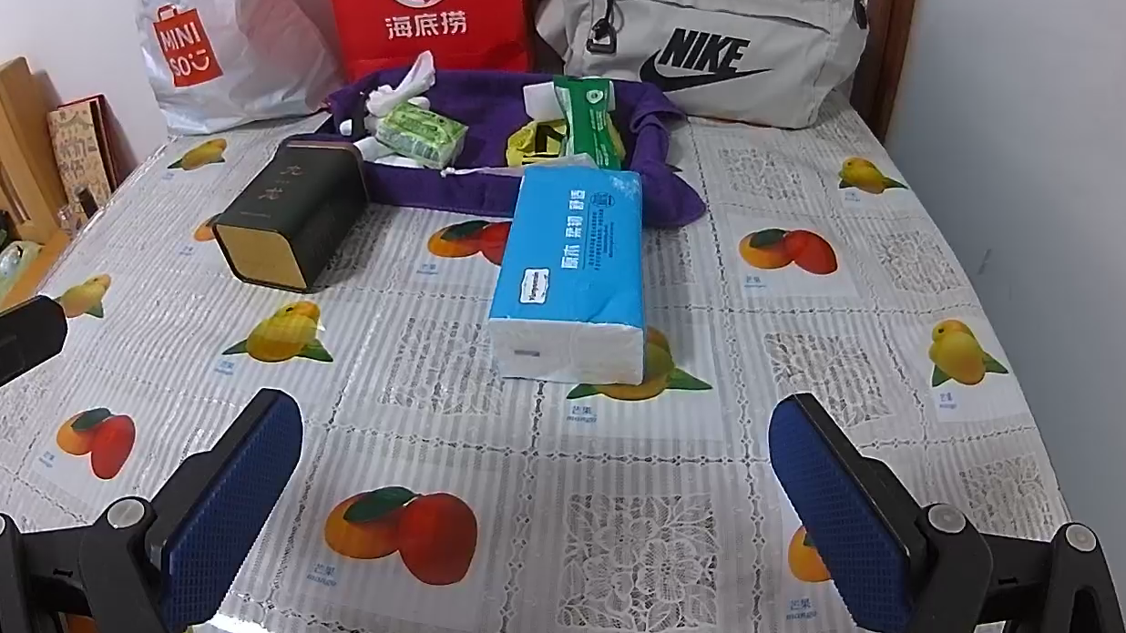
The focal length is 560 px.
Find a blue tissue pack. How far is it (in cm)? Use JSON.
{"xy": [568, 316], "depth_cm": 30.5}
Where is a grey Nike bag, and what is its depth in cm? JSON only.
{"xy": [734, 36], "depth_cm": 53.4}
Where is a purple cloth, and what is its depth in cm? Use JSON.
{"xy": [486, 102], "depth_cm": 62.0}
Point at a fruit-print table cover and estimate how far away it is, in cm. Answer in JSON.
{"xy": [588, 563], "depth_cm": 24.5}
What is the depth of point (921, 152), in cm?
63.2
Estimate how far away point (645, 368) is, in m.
0.342
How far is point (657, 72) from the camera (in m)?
0.567
